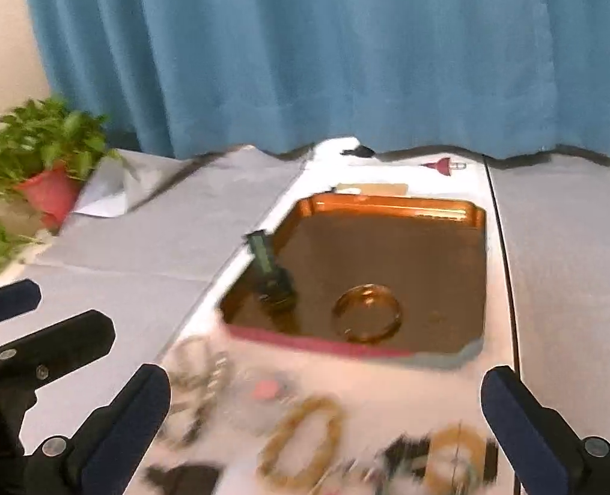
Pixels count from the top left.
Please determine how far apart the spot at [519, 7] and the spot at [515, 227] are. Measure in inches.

12.4 inches.

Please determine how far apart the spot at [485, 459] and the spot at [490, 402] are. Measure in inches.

6.0 inches.

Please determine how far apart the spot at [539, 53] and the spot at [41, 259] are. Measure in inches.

37.4 inches.

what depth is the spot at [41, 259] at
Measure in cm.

62.0 centimetres.

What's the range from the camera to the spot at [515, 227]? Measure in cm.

39.6 centimetres.

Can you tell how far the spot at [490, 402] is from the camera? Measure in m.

0.094 metres.

